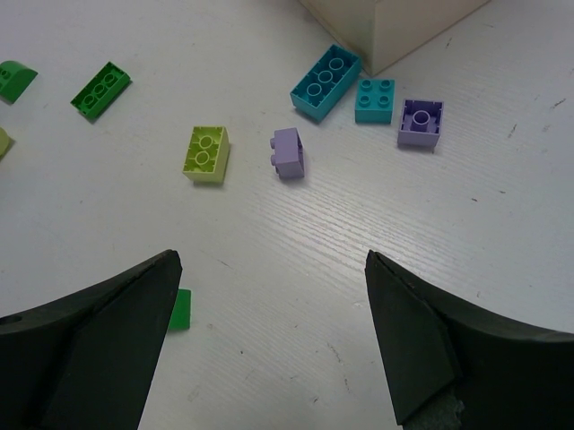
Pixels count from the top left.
1. Cropping steadily from the right border, which object starts losing pixels first: the lilac brick located at (288, 157) or the green brick located at (102, 90)?
The lilac brick
2. Viewing this photo the right way up, on which side of the green brick located at (102, 90) does the lilac brick located at (288, 157) appear: left or right?
Right
3. When a scanner sweeps this picture from top to bottom, does it reach the green brick located at (102, 90) later than the lilac brick located at (288, 157)?
No
